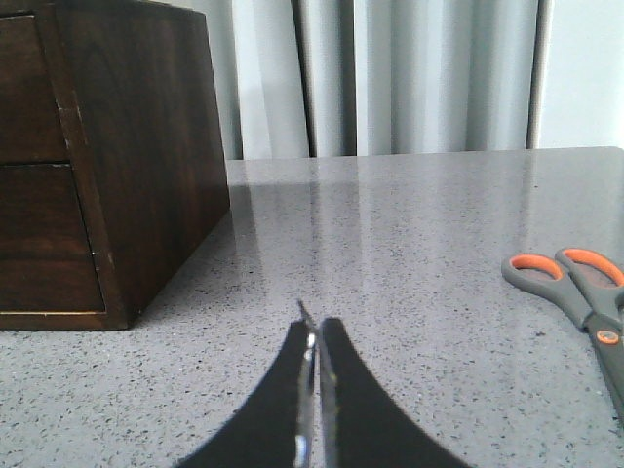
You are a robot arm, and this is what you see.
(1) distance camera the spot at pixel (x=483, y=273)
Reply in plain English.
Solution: From the lens, the spot at pixel (x=483, y=273) is about 36.0 centimetres away.
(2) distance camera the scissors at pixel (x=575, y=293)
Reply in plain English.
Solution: From the lens, the scissors at pixel (x=575, y=293) is about 30.6 centimetres away.
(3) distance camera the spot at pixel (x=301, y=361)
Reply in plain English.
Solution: From the lens, the spot at pixel (x=301, y=361) is about 9.1 centimetres away.
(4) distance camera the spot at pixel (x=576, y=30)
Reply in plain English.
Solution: From the lens, the spot at pixel (x=576, y=30) is about 64.6 centimetres away.
